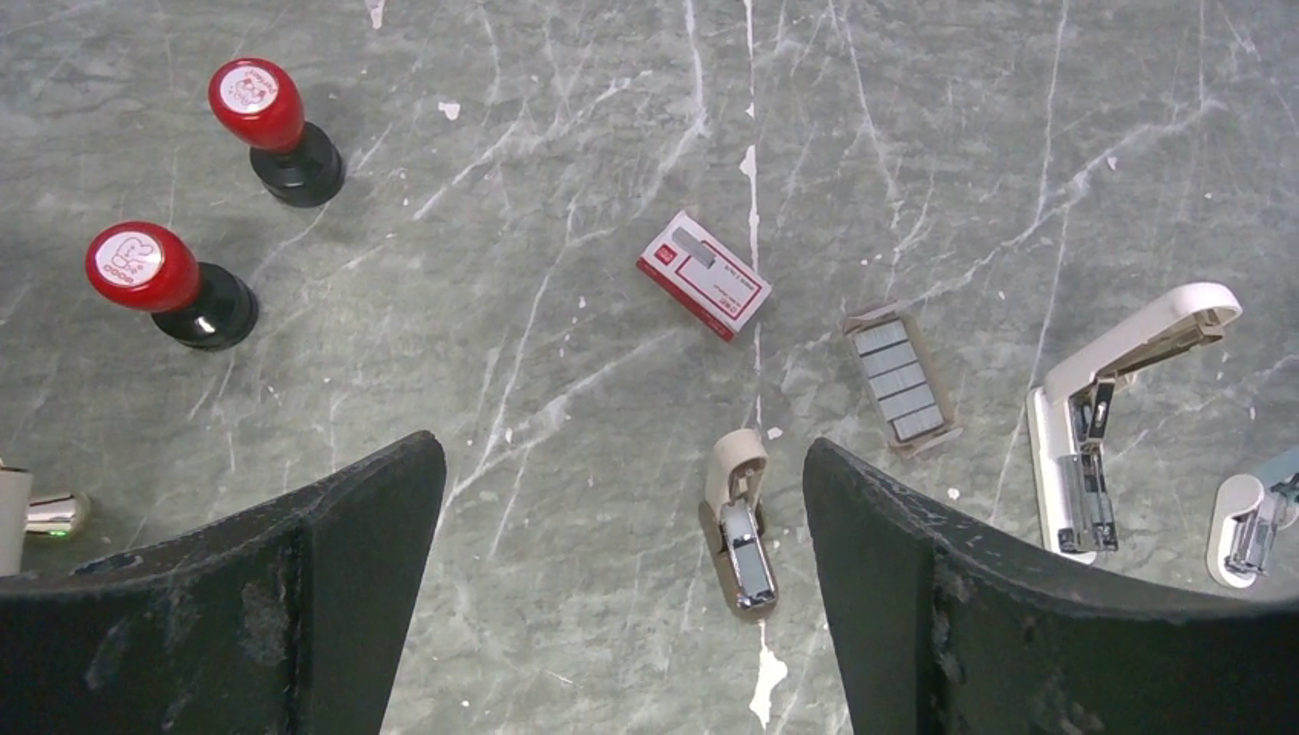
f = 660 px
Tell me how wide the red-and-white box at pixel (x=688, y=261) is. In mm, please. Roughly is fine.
40
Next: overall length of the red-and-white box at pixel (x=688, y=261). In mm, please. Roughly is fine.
68
